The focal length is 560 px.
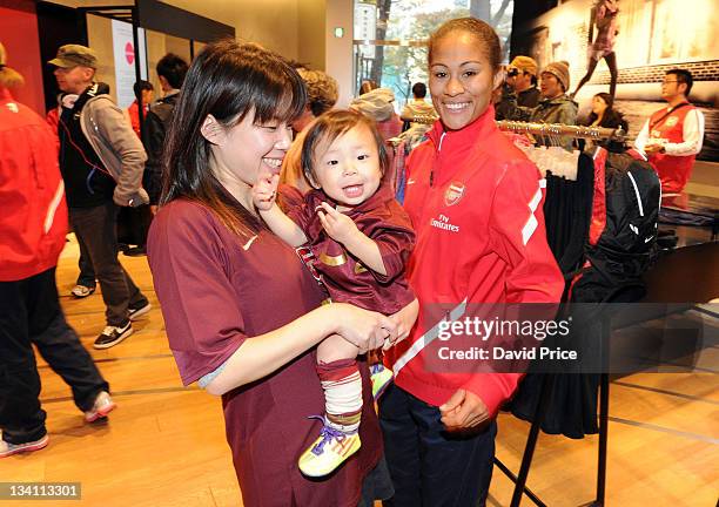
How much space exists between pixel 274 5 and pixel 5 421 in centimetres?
1104

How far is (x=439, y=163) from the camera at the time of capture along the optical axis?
1611mm

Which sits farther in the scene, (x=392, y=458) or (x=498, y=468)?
(x=498, y=468)

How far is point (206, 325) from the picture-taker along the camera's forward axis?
3.13ft

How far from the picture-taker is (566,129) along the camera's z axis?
6.37 ft

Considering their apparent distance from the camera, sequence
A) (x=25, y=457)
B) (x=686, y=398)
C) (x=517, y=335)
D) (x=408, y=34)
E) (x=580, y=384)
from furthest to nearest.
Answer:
(x=408, y=34) → (x=686, y=398) → (x=25, y=457) → (x=580, y=384) → (x=517, y=335)

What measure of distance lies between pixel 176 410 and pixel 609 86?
7079 millimetres

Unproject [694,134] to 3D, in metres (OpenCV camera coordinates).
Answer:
(2.77, -0.98, 4.60)

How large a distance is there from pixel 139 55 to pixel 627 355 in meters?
5.12

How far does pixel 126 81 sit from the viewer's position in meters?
6.88

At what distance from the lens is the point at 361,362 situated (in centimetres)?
132

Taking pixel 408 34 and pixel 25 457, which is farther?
pixel 408 34

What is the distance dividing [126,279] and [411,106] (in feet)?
8.48

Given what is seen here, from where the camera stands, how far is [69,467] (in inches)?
107

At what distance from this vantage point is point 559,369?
212 cm

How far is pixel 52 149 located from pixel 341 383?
223 cm

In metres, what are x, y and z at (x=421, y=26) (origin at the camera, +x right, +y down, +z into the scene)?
(1.26, -4.63, 11.34)

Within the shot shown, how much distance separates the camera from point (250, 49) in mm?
1075

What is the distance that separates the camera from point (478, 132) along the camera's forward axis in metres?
1.53

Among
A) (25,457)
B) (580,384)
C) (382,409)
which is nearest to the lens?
(382,409)

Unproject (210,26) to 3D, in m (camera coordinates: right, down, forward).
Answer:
(-2.02, -3.08, 7.55)

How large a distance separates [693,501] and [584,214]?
1648 millimetres
